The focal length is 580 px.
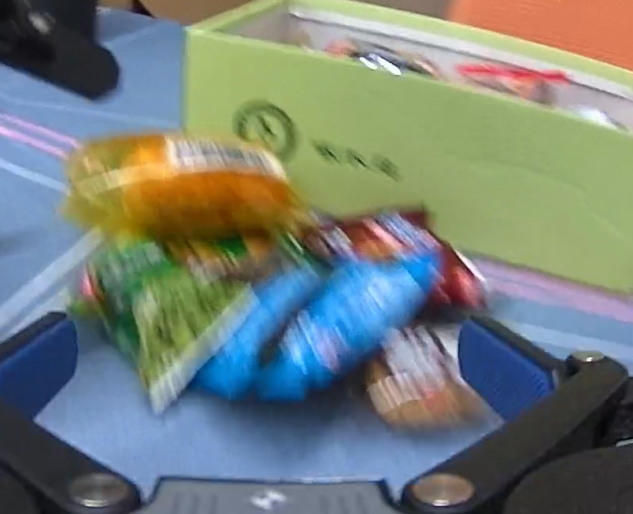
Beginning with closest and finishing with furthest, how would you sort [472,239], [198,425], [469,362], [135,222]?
[469,362] → [198,425] → [135,222] → [472,239]

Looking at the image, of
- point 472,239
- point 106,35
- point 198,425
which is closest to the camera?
point 198,425

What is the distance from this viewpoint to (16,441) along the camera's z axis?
0.211 feet

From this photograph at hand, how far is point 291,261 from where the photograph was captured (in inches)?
10.55

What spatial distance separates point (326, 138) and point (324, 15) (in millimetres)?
164

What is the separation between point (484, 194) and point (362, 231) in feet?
0.22

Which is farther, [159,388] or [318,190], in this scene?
[318,190]

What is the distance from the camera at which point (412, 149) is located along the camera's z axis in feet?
0.95

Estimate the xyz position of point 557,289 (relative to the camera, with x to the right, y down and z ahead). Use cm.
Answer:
(12.9, 2.0, 29.8)

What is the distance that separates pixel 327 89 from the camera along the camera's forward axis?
0.29m

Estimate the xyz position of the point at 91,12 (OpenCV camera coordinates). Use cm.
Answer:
(-21.4, -22.9, 49.3)

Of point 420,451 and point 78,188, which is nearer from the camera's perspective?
point 420,451

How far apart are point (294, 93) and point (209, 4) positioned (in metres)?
0.55

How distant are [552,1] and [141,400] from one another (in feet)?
2.41

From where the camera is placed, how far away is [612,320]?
0.921ft

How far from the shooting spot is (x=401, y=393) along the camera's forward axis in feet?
0.67

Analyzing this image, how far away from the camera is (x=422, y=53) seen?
0.41m

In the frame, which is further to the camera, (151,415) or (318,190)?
(318,190)

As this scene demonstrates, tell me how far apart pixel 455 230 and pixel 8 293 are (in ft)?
0.74

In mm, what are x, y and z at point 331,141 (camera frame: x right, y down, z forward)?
(8, -60, 302)

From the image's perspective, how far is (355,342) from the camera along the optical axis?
20.4cm

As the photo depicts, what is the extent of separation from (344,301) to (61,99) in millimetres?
313

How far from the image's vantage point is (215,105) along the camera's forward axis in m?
0.31
